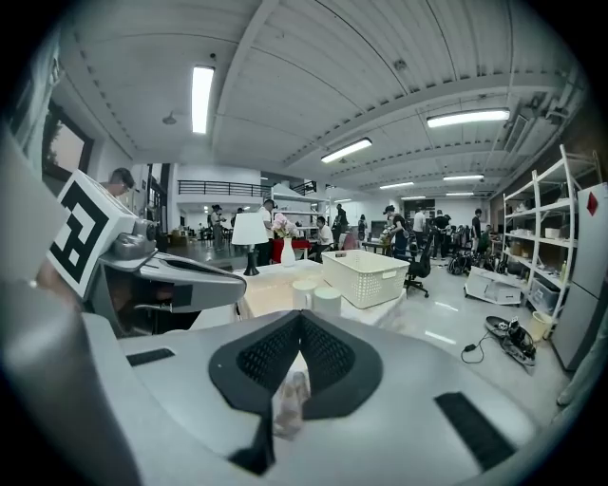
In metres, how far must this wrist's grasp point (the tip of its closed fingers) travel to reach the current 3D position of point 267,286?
0.61

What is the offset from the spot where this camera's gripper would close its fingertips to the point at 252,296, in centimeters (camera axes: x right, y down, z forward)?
(-21.2, 17.9, 45.6)

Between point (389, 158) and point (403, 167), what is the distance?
594mm

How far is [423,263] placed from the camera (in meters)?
1.78

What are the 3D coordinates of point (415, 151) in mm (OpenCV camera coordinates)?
(2632, -2138, 2551)

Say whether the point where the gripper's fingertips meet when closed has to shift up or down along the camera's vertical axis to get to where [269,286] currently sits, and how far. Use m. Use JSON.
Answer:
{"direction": "down", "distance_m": 0.163}

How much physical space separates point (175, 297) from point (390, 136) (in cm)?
347.5

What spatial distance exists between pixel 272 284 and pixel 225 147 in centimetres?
348.1

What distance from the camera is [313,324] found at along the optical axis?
9.5 cm

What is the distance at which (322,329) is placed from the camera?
87mm

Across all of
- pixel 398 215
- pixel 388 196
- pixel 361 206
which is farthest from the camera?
pixel 361 206

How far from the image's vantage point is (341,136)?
7.312 ft

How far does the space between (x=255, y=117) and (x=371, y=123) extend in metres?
1.96

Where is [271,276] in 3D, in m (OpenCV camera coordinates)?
(-0.189, 0.201, 0.796)

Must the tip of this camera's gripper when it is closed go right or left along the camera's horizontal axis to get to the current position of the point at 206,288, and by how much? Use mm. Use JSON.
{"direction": "left", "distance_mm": 77}

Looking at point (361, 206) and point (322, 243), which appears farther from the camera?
point (361, 206)

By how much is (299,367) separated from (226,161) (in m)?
4.10

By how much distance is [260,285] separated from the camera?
68.2 cm

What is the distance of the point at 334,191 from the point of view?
5329 millimetres

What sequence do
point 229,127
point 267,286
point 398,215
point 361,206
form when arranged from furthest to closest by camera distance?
point 361,206
point 398,215
point 229,127
point 267,286

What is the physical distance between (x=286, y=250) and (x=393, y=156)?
3.82 m

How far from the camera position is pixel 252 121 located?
1.95 meters

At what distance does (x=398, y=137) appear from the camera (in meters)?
2.15

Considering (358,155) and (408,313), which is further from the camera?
(358,155)

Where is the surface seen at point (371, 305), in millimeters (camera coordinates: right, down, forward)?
(241, 227, 460)

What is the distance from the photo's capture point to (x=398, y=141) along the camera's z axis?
2.32m

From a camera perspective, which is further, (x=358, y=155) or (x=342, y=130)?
(x=358, y=155)
